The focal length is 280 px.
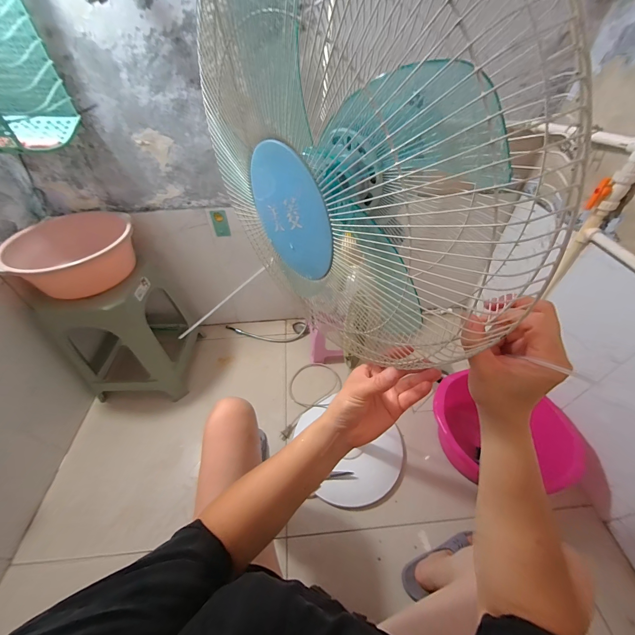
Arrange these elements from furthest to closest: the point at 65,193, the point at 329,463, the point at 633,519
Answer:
the point at 65,193
the point at 633,519
the point at 329,463

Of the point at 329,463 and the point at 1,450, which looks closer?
the point at 329,463

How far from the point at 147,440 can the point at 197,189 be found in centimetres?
96.0

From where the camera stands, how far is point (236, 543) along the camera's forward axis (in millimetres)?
328

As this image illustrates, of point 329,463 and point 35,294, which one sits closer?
point 329,463

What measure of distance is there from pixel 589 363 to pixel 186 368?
4.898ft

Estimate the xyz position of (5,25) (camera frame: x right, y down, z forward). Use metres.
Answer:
(-0.711, -0.667, 0.646)

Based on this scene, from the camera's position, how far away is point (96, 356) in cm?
118.7

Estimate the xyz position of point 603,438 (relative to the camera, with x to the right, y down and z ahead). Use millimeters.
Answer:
(901, 380, 891)

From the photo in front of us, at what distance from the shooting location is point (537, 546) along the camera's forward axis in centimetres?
27.1

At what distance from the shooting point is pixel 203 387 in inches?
48.35

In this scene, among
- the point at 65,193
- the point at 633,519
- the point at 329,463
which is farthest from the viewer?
the point at 65,193

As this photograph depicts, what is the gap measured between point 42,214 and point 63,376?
58.4cm

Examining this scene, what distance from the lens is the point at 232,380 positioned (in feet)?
4.131

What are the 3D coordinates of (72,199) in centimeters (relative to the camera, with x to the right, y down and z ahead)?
(-85.6, -41.3, 98.9)

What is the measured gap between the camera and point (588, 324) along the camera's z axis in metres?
0.901

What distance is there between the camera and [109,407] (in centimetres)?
121.4

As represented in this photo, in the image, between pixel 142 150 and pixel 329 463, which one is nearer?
pixel 329 463

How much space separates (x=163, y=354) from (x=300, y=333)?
2.048 ft

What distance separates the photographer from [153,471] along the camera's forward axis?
1043mm

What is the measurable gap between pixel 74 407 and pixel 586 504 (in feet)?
6.107

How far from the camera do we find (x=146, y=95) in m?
0.831

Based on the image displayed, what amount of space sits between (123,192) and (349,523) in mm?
1373
